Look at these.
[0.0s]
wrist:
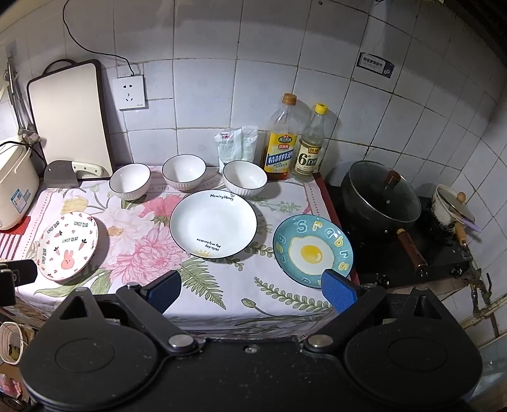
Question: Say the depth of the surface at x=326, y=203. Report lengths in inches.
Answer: 26.3 inches

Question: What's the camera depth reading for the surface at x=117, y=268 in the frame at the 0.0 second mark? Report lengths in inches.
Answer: 18.2 inches

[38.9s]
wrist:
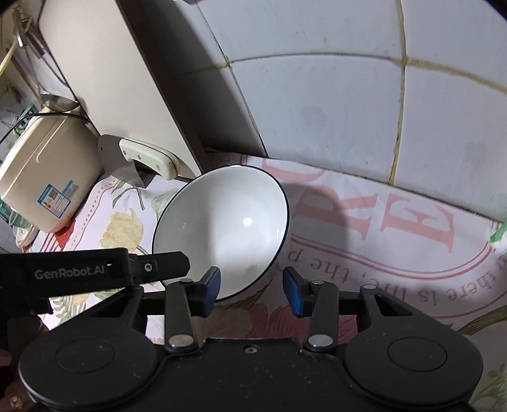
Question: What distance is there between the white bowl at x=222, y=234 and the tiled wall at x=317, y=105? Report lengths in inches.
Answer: 5.5 inches

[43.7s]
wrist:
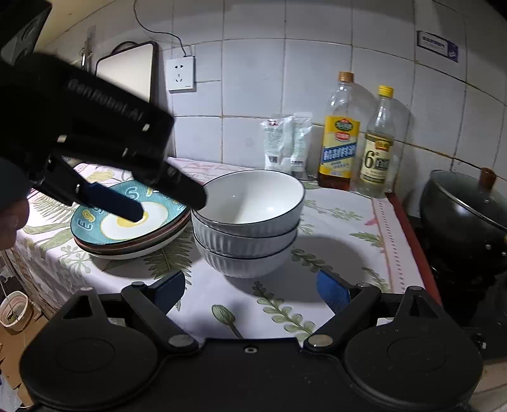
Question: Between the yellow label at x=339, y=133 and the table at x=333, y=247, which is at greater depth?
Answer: the yellow label

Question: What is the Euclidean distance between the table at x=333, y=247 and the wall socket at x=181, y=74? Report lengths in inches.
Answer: 21.7 inches

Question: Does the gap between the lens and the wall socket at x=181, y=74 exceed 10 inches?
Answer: yes

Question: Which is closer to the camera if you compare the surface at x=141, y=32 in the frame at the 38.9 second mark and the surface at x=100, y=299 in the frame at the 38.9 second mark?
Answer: the surface at x=141, y=32 in the frame at the 38.9 second mark

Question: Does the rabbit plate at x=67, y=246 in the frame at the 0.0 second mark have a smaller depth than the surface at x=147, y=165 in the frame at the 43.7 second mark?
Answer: no

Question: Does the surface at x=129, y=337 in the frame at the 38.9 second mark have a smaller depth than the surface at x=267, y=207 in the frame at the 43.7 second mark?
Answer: yes

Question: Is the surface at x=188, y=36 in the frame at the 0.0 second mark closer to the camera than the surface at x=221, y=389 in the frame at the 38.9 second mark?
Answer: no

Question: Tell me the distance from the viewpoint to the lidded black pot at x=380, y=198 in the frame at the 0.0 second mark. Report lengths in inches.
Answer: 21.8 inches

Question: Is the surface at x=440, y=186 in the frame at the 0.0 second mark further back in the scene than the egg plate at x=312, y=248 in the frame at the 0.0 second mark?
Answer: yes

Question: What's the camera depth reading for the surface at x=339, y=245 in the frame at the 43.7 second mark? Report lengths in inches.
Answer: 13.0 inches

